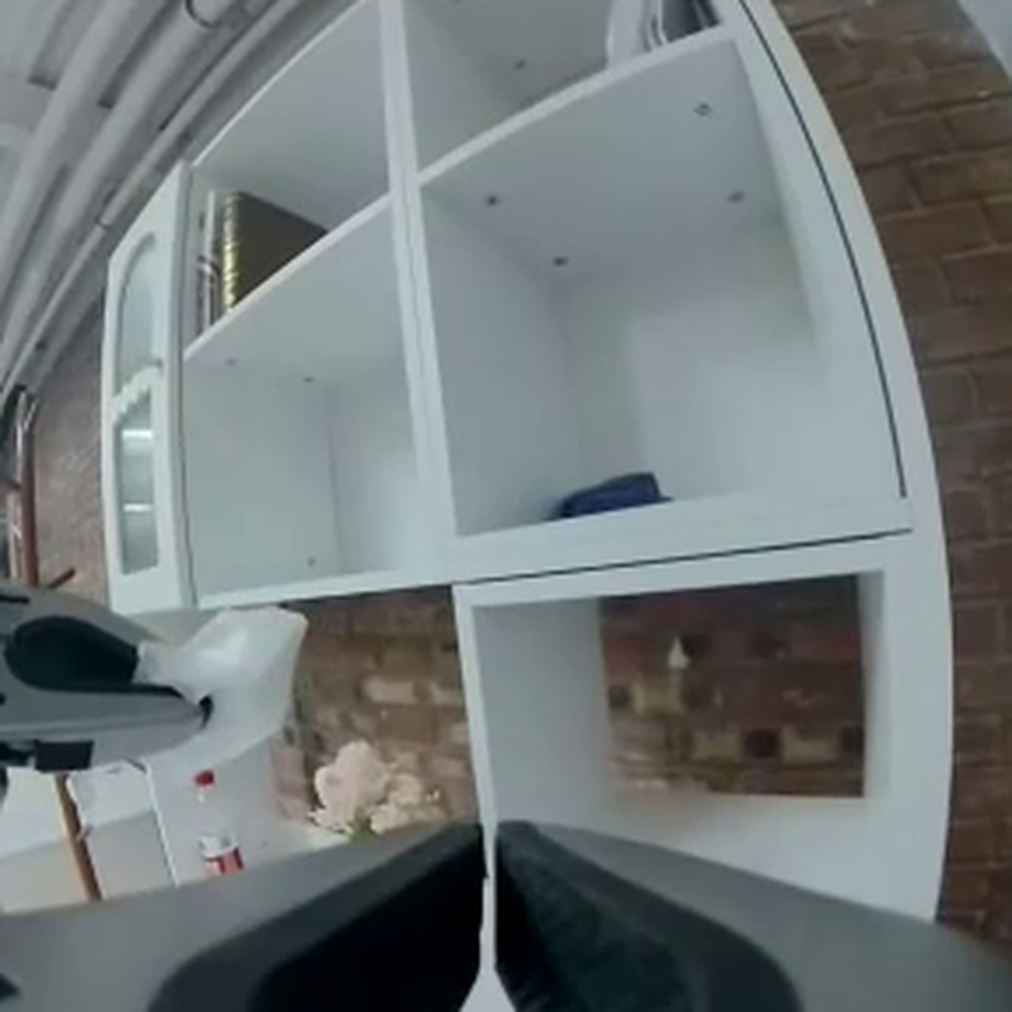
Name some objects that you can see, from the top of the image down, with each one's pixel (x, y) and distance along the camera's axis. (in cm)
- dark blue cloth: [625, 491], 41.6 cm
- clear plastic bottle: [218, 845], 77.8 cm

